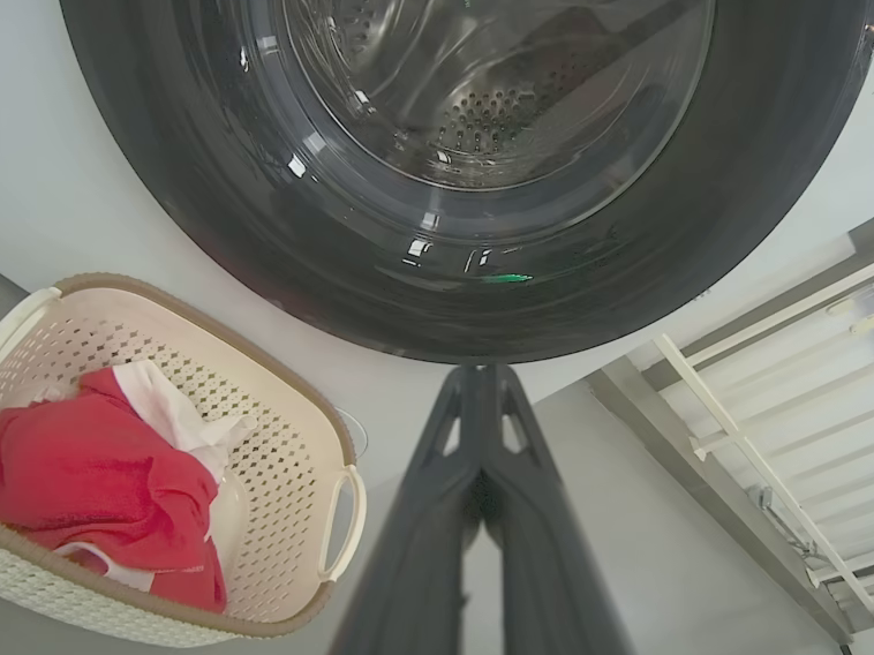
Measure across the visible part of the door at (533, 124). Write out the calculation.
Real span ~ 47.2 cm
Edges: (106, 124), (844, 124)
Span in the image = 844 - 106 = 738 px
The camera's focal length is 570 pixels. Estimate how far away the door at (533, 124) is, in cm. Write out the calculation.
Distance from the camera = focal length * real span / span in the image = 570 * 47.2 / 738 = 36.5 cm
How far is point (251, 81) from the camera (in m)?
0.39
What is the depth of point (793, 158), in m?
0.36
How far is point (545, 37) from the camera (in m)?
0.40
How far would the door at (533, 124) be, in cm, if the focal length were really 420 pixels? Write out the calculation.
Distance from the camera = focal length * real span / span in the image = 420 * 47.2 / 738 = 26.9 cm
